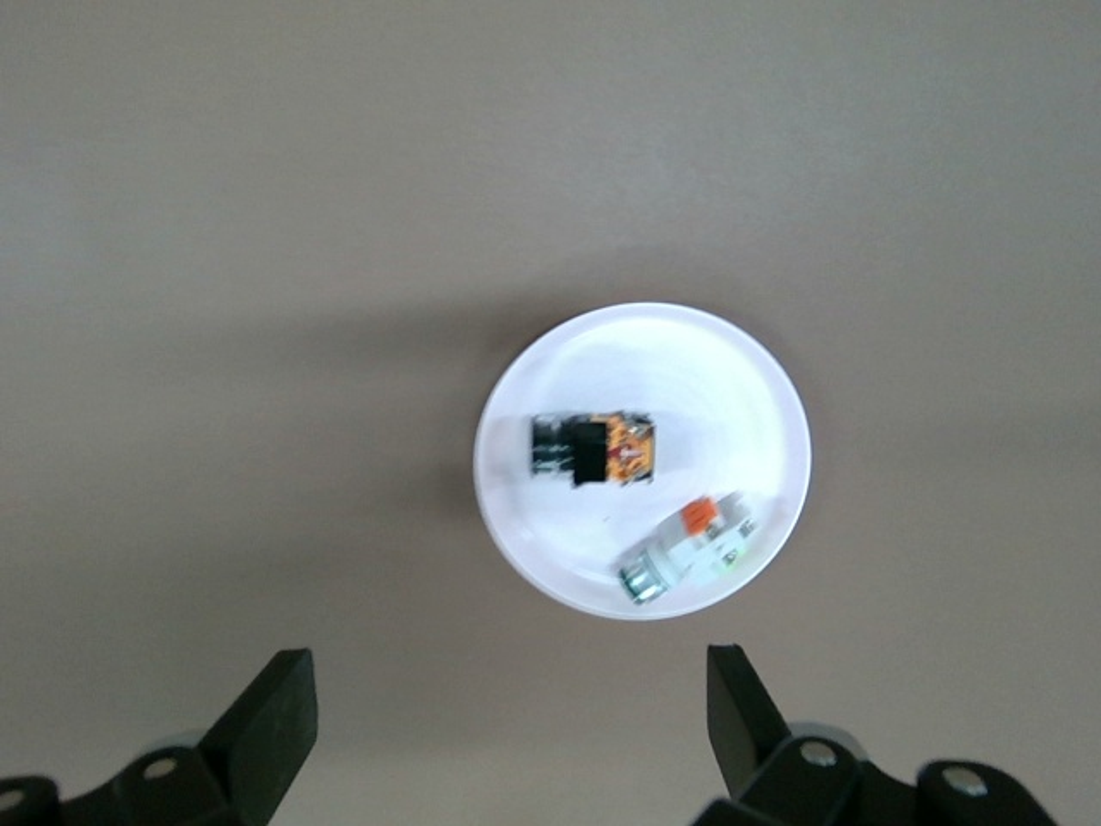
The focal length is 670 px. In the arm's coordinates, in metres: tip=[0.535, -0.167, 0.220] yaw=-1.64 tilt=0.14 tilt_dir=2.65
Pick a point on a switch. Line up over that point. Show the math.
Switch: pixel (590, 449)
Spot straight below the gripper: (552, 433)
Offset right in the picture ≈ 0.021 m
Offset up in the picture ≈ -0.007 m
Picture right, in the arm's axes = (cos(yaw), sin(yaw)) = (cos(-1.64), sin(-1.64)) = (-0.069, -0.998)
Picture up, in the arm's axes = (-sin(yaw), cos(yaw)) = (0.998, -0.069)
Move = offset right · picture right + offset up · picture up = 0.021 · (-0.069, -0.998) + (-0.007) · (0.998, -0.069) = (-0.008, -0.020) m
Target = tip + move = (0.535, -0.167) + (-0.008, -0.020) = (0.527, -0.187) m
Length of the move = √((-0.008)² + (-0.020)²) = 0.022 m
Lined up already (within 0.02 m)? 0.022 ≥ 0.02, so no
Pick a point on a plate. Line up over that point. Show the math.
Plate: pixel (756, 388)
Spot straight below the gripper: (552, 433)
Offset right in the picture ≈ 0.113 m
Offset up in the picture ≈ 0.022 m
Picture right, in the arm's axes = (cos(yaw), sin(yaw)) = (cos(-1.64), sin(-1.64)) = (-0.069, -0.998)
Picture up, in the arm's axes = (-sin(yaw), cos(yaw)) = (0.998, -0.069)
Move = offset right · picture right + offset up · picture up = 0.113 · (-0.069, -0.998) + 0.022 · (0.998, -0.069) = (0.014, -0.114) m
Target = tip + move = (0.535, -0.167) + (0.014, -0.114) = (0.549, -0.281) m
Length of the move = √(0.014² + (-0.114)²) = 0.115 m
Lined up already (within 0.02 m)? 0.115 ≥ 0.02, so no
